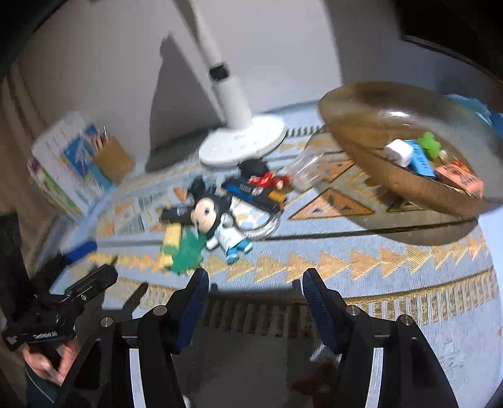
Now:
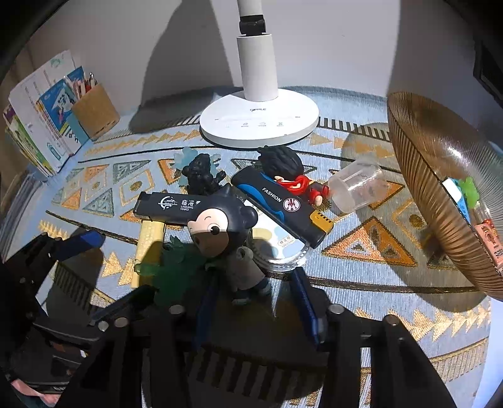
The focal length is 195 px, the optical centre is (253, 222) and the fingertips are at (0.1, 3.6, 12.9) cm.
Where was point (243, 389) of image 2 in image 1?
[237, 325]
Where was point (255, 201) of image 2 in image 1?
[236, 196]
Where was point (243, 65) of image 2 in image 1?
[222, 106]
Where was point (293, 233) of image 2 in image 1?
[260, 208]
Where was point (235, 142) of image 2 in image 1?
[225, 163]
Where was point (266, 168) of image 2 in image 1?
[244, 174]
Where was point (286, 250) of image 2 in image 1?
[258, 221]
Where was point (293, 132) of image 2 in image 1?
[265, 146]
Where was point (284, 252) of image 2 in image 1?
[257, 223]
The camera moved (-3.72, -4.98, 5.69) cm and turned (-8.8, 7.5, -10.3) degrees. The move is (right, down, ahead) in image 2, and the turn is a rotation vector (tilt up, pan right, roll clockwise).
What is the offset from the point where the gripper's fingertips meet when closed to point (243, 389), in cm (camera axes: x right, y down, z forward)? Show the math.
Match in image 1: (237, 325)
Lens distortion: too large to triangulate
Depth ≈ 8.9 cm
Right of the camera ≈ -0.6 cm
Down from the camera ≈ 10.5 cm
From the fingertips = (right, down, depth) - fingertips = (-0.6, 10.5, 8.9) - (0.1, 3.6, 12.9) = (-0.7, 6.9, -4.0) cm
Between the fingers? no
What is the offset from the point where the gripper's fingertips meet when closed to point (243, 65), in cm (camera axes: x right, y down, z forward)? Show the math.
Match in image 1: (222, 106)
Lens distortion: noticeable, but triangulation still works here
With the camera's turn undone = (222, 106) rotated by (8.8, -7.5, 10.3) degrees = (217, 51)
Parallax in x = 217 - 243 = -26 px
Pixels from centre = 217 - 253 = -36 px
Depth = (focal length · move right - pixels from centre · move ahead) / parallax = (195 · (-3.72) - (-36) · 5.69) / (-26) = (-725.4 - (-204.84)) / (-26) = -520.56 / (-26) = 20.0 cm
Right of the camera ≈ -1.3 cm
Down from the camera ≈ -21.4 cm
From the fingertips = (right, down, depth) - fingertips = (-1.3, -21.4, 20.0) - (0.1, 3.6, 12.9) = (-1.4, -25.0, 7.1) cm
Between the fingers? no
